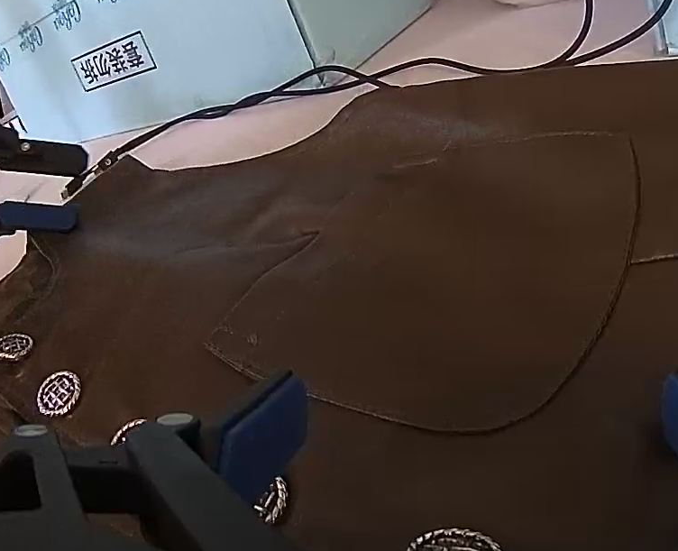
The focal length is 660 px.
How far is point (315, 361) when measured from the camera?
0.662ft

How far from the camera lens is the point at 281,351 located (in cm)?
20.9

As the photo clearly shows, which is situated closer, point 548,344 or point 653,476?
point 653,476

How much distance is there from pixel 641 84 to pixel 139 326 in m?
0.214

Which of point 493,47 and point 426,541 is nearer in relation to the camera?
point 426,541

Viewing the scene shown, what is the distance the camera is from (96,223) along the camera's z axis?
0.395 meters

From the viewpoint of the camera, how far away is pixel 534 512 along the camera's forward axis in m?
0.128

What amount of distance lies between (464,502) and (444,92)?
7.76 inches

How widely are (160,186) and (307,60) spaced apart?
0.470 ft

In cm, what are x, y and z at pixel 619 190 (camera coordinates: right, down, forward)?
(8.4, -2.5, 19.0)

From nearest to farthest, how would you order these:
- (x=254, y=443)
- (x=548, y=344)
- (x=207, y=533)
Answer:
(x=207, y=533)
(x=254, y=443)
(x=548, y=344)

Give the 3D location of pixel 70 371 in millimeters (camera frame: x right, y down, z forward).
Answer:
(-113, 40, 264)

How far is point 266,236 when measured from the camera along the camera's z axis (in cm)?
27.5

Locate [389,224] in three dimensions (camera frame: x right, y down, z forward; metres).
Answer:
(0.018, -0.018, 0.235)

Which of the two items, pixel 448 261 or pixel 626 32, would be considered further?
pixel 626 32

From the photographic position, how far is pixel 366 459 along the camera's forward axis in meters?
0.168

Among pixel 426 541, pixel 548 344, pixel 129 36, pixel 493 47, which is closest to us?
pixel 426 541

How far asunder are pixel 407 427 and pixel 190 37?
42.4cm

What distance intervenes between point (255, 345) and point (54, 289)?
0.185m

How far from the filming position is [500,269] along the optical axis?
0.641ft

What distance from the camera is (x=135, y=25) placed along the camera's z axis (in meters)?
0.530

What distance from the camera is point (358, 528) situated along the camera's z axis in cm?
15.0

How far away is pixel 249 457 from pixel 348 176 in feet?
0.603
